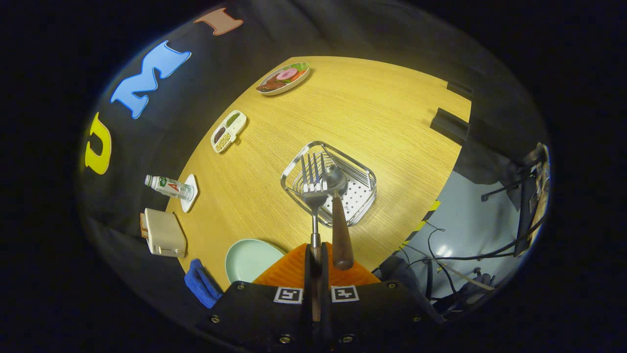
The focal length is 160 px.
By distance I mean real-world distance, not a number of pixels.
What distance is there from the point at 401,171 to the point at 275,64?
850mm

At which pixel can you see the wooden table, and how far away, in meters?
(382, 113), 0.266 meters

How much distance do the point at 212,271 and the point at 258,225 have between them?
24.5 cm

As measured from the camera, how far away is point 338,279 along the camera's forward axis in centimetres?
8.1

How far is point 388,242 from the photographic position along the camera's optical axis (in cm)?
18.3

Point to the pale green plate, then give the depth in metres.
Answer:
(248, 258), 0.255 metres

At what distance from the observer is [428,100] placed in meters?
0.232

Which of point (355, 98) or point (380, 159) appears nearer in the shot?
point (380, 159)

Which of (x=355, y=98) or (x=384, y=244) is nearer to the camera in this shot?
(x=384, y=244)

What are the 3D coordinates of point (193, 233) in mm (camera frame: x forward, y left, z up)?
(374, 392, -184)

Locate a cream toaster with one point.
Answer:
(164, 232)

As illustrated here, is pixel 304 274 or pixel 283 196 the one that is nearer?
pixel 304 274

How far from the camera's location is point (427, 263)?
61.7cm

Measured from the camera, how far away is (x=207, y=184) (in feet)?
1.357

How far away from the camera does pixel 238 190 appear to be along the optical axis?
341 mm

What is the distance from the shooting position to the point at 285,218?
0.868 feet

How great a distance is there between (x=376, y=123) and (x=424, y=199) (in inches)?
6.91

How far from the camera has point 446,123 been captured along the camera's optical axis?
0.598ft

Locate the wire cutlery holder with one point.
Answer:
(366, 194)

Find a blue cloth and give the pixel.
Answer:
(201, 283)

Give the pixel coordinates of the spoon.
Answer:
(341, 236)

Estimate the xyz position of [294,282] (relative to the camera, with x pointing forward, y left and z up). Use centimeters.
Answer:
(8.0, 1.4, -6.9)

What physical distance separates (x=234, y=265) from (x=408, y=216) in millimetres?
330
